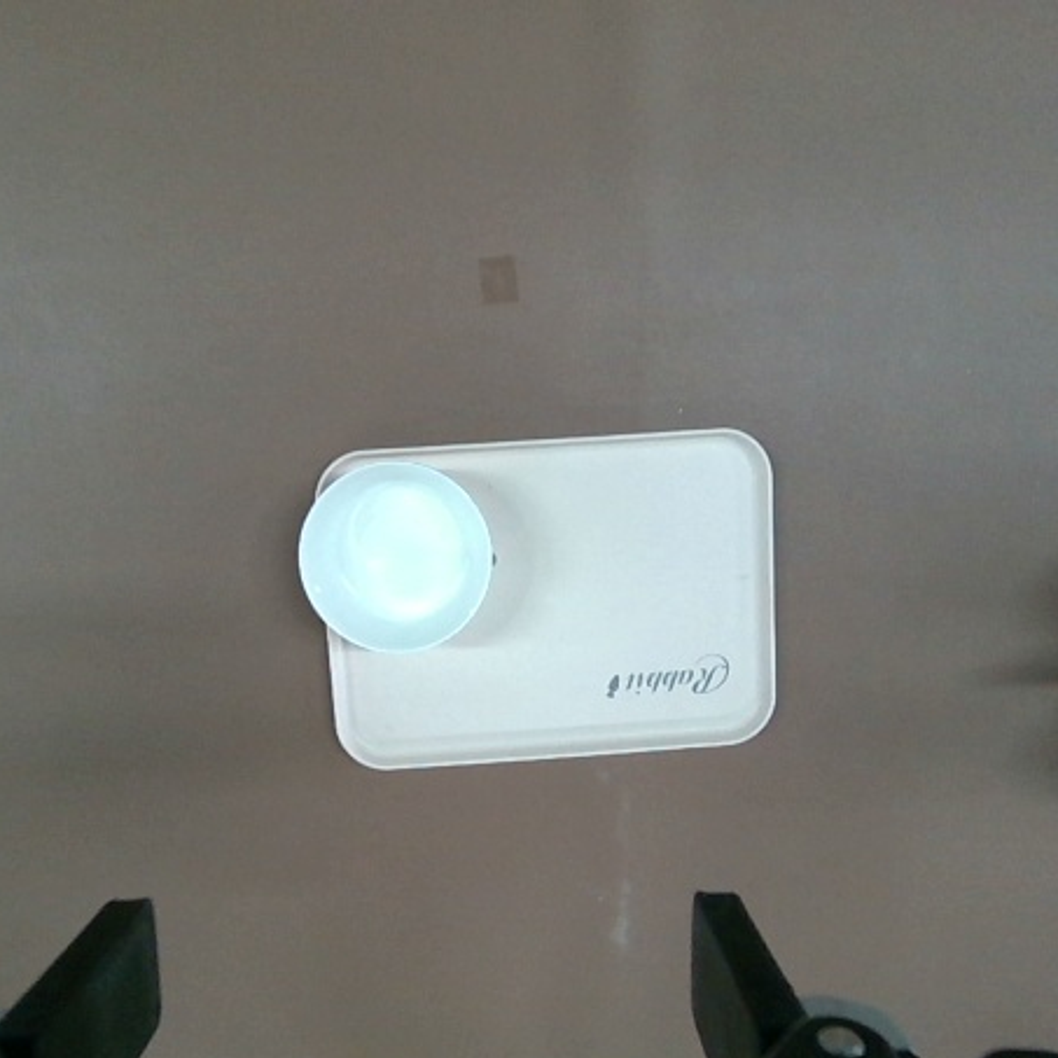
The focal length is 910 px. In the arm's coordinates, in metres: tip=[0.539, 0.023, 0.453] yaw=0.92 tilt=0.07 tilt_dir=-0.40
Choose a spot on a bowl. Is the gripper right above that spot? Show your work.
Bowl: pixel (393, 547)
Going straight down, the gripper lands at: (458, 562)
Error right in the picture ~ -0.043 m
Error up in the picture ~ 0.010 m
Picture right, in the arm's axes = (cos(yaw), sin(yaw)) = (cos(0.92), sin(0.92)) = (0.606, 0.796)
Picture up, in the arm's axes = (-sin(yaw), cos(yaw)) = (-0.796, 0.606)
Move = error right * picture right + error up * picture up = -0.043 * (0.606, 0.796) + 0.010 * (-0.796, 0.606) = (-0.034, -0.028) m
Target = tip + move = (0.539, 0.023) + (-0.034, -0.028) = (0.505, -0.005) m
Length of the move = sqrt((-0.034)**2 + (-0.028)**2) = 0.044 m
Lined up (within 0.02 m)? 0.044 >= 0.02, so no
